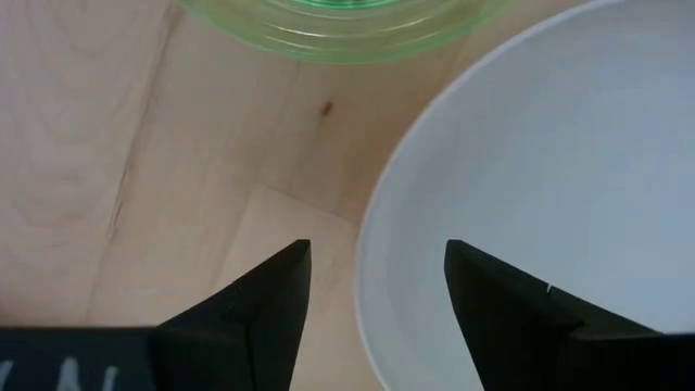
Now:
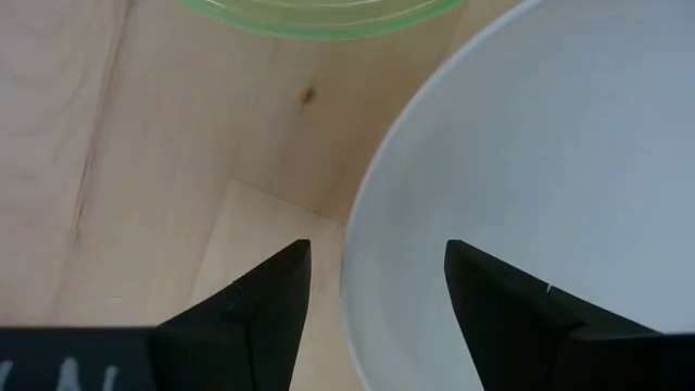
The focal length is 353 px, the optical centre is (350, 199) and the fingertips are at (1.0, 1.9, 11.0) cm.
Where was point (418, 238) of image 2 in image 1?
[424, 238]
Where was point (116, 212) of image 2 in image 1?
[150, 212]
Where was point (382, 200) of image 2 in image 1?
[392, 203]
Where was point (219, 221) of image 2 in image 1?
[243, 221]
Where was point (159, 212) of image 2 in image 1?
[188, 213]
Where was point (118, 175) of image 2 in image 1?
[154, 179]
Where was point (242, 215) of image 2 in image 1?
[264, 216]
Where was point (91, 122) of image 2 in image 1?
[132, 131]
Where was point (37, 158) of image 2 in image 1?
[81, 162]
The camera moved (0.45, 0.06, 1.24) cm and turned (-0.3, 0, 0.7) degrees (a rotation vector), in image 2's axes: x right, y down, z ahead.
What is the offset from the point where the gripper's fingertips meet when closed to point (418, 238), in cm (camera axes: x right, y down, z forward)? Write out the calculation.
Same point in image 1: (424, 238)
Lens distortion: small
Without the rotation = (424, 238) rotated by (0.3, 0, -0.7) degrees = (424, 235)
Parallax in x = 424 − 418 = 6 px, too small to triangulate
Depth ≈ 12.1 cm
Right of the camera = (x − centre x) × depth / focal length = (418 − 350) × 12.1 / 353 = 2.3 cm
Down from the camera = (y − centre y) × depth / focal length = (238 − 199) × 12.1 / 353 = 1.3 cm
Offset = (right, down, depth) − fingertips = (2.3, 1.3, 12.1) − (1.0, 1.9, 11.0) = (1.3, -0.6, 1.1) cm
Between the fingers? maybe
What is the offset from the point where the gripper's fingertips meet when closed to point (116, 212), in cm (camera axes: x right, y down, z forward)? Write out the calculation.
Same point in image 1: (150, 212)
Lens distortion: small
Without the rotation = (150, 212) rotated by (0.3, 0, -0.7) degrees = (150, 213)
Parallax in x = 150 − 116 = 34 px
Pixels from centre = 150 − 350 = -200 px
Depth = (focal length × move right − pixels from centre × move ahead) / parallax = (353 × 0.45 − (-200) × 1.24) / 34 = (158.85 − (-248)) / 34 = 406.85 / 34 = 12.0 cm
Right of the camera = (x − centre x) × depth / focal length = (116 − 350) × 12.0 / 353 = -8.0 cm
Down from the camera = (y − centre y) × depth / focal length = (212 − 199) × 12.0 / 353 = 0.4 cm
Offset = (right, down, depth) − fingertips = (-8.0, 0.4, 12.0) − (1.0, 1.9, 11.0) = (-9.0, -1.5, 1.0) cm
Between the fingers? no
